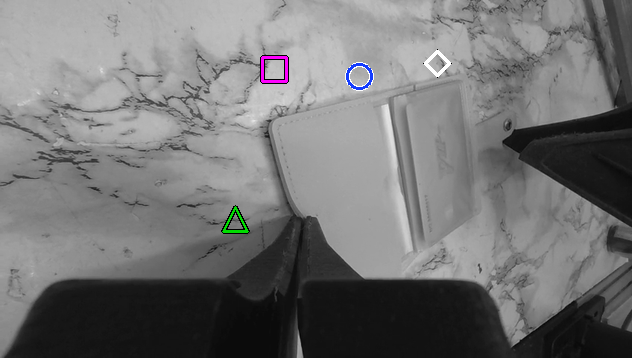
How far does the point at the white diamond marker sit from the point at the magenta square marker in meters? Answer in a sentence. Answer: A straight line from the point at the magenta square marker to the point at the white diamond marker would be 0.120 meters long.
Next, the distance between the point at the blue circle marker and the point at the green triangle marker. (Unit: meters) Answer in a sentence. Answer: Measured point to point, the point at the blue circle marker and the point at the green triangle marker are 0.097 meters apart.
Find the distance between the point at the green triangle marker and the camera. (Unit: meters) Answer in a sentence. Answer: From the viewpoint of this photo, the point at the green triangle marker is 0.136 meters away.
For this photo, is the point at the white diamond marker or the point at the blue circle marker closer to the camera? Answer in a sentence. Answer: Comparing the point at the white diamond marker with the point at the blue circle marker, the nearer to the camera is the point at the blue circle marker.
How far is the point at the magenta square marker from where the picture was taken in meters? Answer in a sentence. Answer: From the lens, the point at the magenta square marker is about 0.141 meters away.
